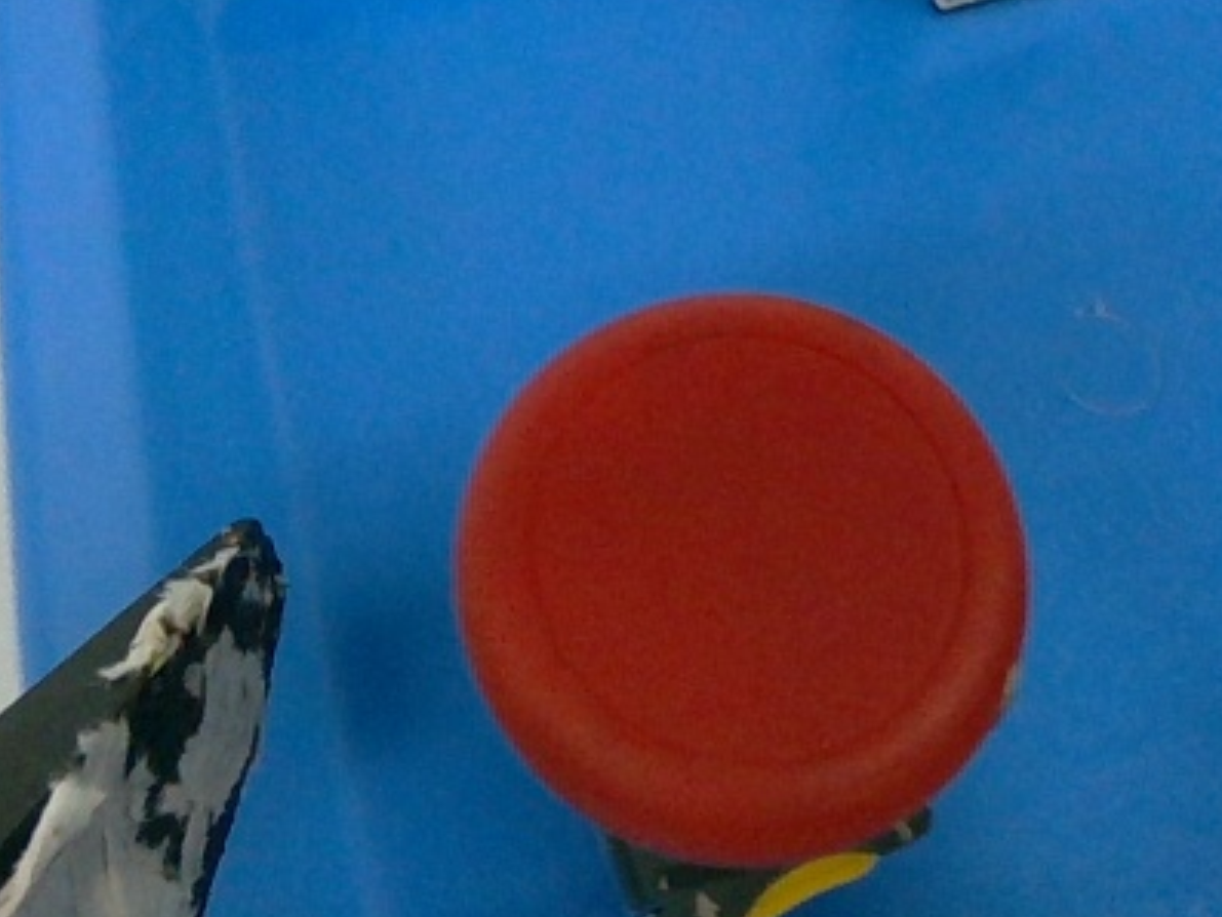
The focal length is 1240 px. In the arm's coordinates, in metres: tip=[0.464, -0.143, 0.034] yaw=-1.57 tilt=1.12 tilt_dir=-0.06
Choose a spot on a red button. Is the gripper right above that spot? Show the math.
Red button: at (746, 576)
Spot straight below the gripper: (802, 561)
Gap right in the image ≈ -0.007 m
Gap up in the image ≈ -0.008 m
Image right, in the arm's axes = (cos(yaw), sin(yaw)) = (cos(-1.57), sin(-1.57)) = (0.001, -1.000)
Image up, in the arm's axes = (-sin(yaw), cos(yaw)) = (1.000, 0.001)
Move = gap right × image right + gap up × image up = -0.007 × (0.001, -1.000) + (-0.008) × (1.000, 0.001) = (-0.008, 0.007) m
Goal = tip + move = (0.464, -0.143) + (-0.008, 0.007) = (0.456, -0.136) m
Length of the move = √((-0.008)² + 0.007²) = 0.011 m
Lined up (within 0.02 m)? 0.011 < 0.02, so yes
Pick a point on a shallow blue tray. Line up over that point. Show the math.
Shallow blue tray: at (38, 127)
Spot straight below the gripper: (802, 561)
Gap right in the image ≈ -0.084 m
Gap up in the image ≈ 0.062 m
Image right, in the arm's axes = (cos(yaw), sin(yaw)) = (cos(-1.57), sin(-1.57)) = (0.001, -1.000)
Image up, in the arm's axes = (-sin(yaw), cos(yaw)) = (1.000, 0.001)
Move = gap right × image right + gap up × image up = -0.084 × (0.001, -1.000) + 0.062 × (1.000, 0.001) = (0.062, 0.084) m
Goal = tip + move = (0.464, -0.143) + (0.062, 0.084) = (0.526, -0.059) m
Length of the move = √(0.062² + 0.084²) = 0.104 m
Lined up to begin with (within 0.02 m)? 0.104 ≥ 0.02, so no
